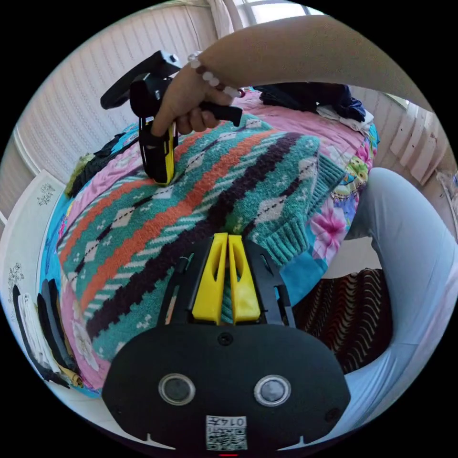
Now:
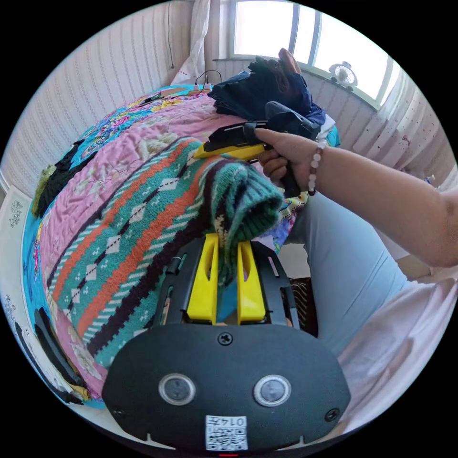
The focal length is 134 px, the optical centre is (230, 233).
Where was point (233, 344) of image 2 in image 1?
on the gripper
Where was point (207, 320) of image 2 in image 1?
on the gripper
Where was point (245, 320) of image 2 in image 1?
on the gripper
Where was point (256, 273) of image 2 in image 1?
moved
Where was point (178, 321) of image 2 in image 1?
on the gripper
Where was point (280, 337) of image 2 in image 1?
on the gripper
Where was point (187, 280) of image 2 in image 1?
on the gripper
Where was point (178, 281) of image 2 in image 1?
on the gripper
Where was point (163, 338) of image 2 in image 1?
on the gripper
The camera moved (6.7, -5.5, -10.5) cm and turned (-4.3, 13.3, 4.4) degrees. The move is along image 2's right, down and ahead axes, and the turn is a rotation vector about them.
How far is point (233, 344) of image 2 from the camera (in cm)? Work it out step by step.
In image 1: it moves with the camera, so can't triangulate
Depth by eye ≈ 4.3 cm
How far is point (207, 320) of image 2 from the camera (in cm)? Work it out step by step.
In image 1: it moves with the camera, so can't triangulate
Depth by eye ≈ 6.0 cm
